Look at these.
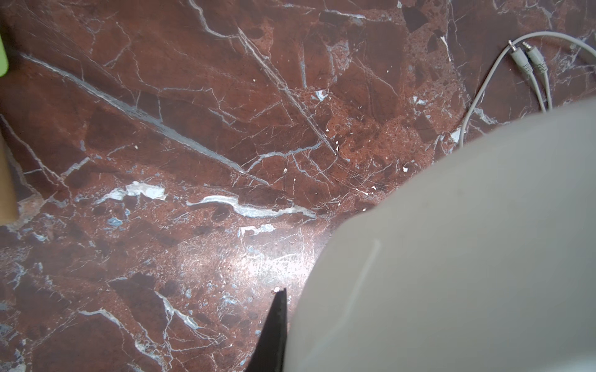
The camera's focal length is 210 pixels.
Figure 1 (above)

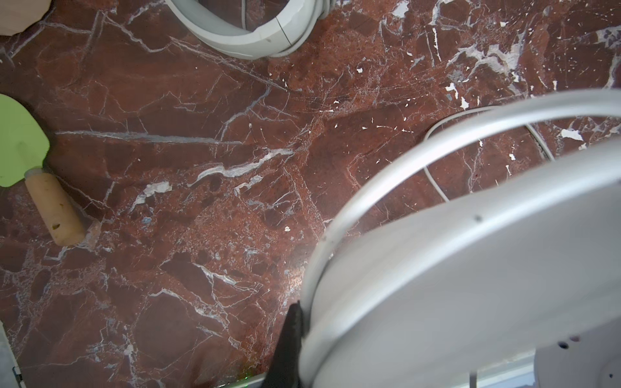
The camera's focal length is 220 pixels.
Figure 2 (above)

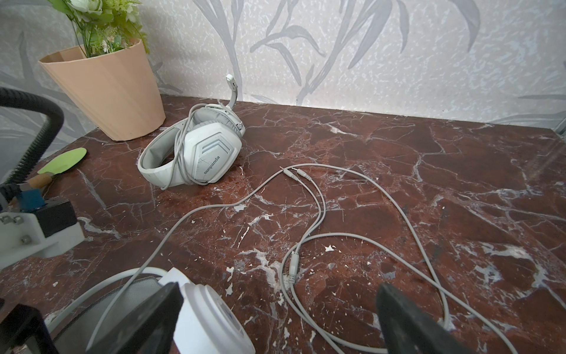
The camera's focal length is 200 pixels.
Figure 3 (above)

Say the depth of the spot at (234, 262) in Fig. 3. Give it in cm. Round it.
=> approximately 28 centimetres
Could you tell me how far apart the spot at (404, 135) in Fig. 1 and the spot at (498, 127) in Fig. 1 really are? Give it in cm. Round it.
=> approximately 13 centimetres
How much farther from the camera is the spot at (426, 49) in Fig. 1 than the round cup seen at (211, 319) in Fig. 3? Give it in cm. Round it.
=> 7 centimetres
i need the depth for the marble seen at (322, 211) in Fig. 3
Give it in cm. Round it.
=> approximately 32 centimetres
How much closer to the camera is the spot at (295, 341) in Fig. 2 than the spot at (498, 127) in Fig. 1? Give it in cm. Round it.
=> 19 centimetres
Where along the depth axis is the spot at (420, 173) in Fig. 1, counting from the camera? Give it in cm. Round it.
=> approximately 24 centimetres
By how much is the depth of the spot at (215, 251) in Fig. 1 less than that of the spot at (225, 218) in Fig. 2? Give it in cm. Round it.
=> 5 centimetres
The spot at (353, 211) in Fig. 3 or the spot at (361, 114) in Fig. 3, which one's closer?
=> the spot at (353, 211) in Fig. 3
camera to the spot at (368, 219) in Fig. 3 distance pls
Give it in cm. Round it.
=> approximately 31 centimetres
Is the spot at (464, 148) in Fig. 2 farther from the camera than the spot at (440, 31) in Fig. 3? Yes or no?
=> no
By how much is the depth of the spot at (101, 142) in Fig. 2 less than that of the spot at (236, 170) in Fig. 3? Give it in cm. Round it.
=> 16 centimetres
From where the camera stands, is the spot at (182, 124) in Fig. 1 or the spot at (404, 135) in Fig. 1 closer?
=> the spot at (182, 124) in Fig. 1
